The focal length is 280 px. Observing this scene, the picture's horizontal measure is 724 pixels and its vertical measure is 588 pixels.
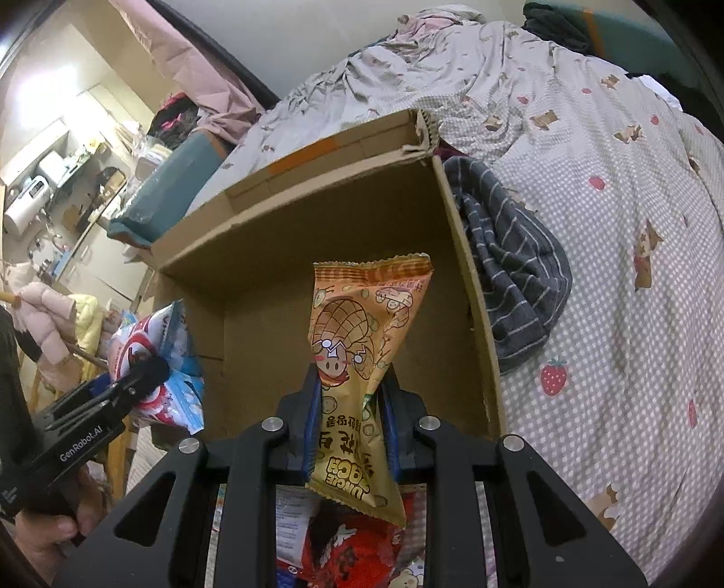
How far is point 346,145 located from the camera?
1.019ft

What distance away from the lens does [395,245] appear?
0.251 meters

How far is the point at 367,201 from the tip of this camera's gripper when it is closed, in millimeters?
124

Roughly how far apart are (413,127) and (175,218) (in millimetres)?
536

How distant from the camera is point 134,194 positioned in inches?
18.00

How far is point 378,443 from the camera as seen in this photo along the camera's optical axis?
9.0cm

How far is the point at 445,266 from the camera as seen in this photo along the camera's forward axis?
9.10 inches

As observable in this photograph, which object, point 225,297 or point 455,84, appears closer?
point 225,297

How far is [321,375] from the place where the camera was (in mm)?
100

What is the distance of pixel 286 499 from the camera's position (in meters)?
0.154

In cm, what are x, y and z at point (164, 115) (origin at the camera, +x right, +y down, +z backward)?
(-69.9, -69.6, -69.6)

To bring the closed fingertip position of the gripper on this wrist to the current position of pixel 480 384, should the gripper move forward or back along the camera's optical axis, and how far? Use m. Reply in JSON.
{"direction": "forward", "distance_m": 0.057}

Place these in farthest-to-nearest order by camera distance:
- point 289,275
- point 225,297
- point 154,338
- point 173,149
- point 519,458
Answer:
1. point 173,149
2. point 225,297
3. point 289,275
4. point 154,338
5. point 519,458

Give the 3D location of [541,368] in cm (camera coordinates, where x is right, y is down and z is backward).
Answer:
(14.3, 5.1, -16.9)

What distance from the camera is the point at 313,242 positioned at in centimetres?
23.7

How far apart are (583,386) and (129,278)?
2957mm

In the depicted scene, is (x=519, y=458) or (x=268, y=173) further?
(x=268, y=173)

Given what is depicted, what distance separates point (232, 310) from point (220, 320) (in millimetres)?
20

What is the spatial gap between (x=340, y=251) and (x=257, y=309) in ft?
0.394

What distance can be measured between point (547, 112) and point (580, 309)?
344mm

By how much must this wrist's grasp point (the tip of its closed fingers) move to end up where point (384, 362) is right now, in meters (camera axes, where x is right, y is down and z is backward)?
(0.011, -0.015, 0.033)

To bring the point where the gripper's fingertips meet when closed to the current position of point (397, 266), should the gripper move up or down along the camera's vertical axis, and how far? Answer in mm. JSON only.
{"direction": "up", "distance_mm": 49}

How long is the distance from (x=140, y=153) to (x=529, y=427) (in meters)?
1.027

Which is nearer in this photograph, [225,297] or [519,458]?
[519,458]

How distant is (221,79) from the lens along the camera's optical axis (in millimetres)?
702

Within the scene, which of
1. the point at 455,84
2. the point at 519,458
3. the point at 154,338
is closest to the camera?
the point at 519,458

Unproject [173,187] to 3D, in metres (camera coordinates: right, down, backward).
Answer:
(-0.425, -0.271, -0.530)
